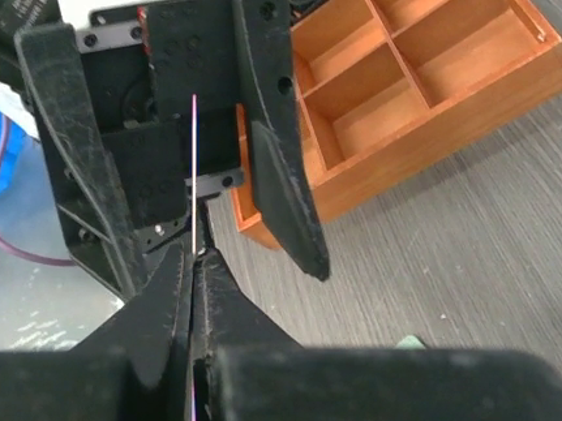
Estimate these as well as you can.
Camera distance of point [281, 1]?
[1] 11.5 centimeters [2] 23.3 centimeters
2
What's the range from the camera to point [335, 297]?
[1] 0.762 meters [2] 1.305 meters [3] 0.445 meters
3
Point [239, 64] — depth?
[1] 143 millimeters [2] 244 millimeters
2
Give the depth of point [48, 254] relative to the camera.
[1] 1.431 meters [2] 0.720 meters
2
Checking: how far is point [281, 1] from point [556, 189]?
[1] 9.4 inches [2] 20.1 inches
1
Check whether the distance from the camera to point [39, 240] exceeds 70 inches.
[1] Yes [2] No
2
